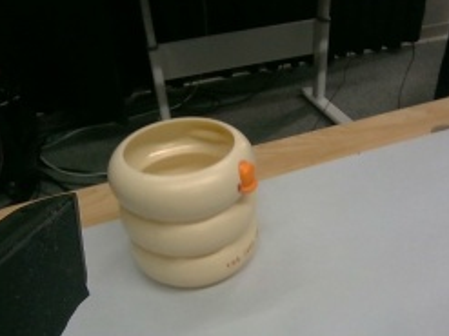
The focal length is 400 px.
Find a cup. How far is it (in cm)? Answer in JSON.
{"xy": [184, 198], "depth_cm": 24.7}
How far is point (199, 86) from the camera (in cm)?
215.7
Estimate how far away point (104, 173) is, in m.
1.571
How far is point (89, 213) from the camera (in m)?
0.411
